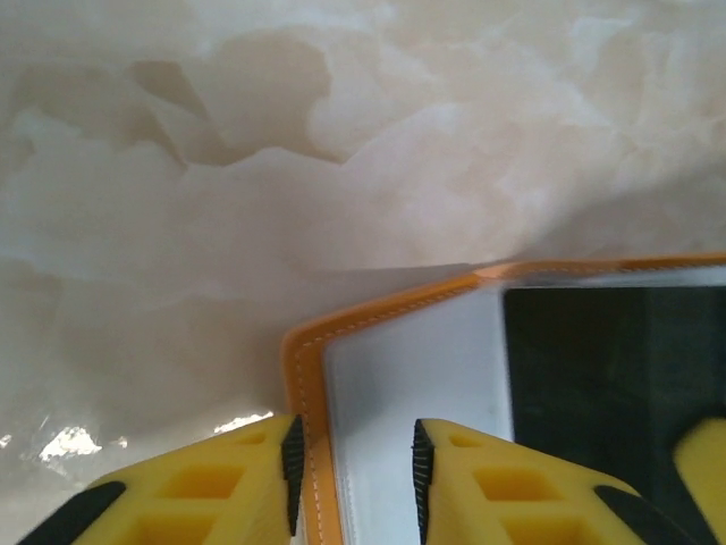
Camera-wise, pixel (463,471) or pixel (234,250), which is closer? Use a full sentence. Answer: Depth-wise, of pixel (463,471) and pixel (234,250), the nearer is pixel (463,471).
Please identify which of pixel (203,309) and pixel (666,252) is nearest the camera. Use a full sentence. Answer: Of pixel (203,309) and pixel (666,252), the camera is closer to pixel (203,309).
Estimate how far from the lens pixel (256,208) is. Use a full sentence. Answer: In this image, the depth of pixel (256,208) is roughly 99 mm.
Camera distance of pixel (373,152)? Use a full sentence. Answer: Pixel (373,152) sits 106 mm from the camera.
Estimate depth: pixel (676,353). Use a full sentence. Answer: The camera depth at pixel (676,353) is 96 mm.
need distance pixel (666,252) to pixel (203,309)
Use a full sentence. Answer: The distance of pixel (666,252) from pixel (203,309) is about 147 mm.
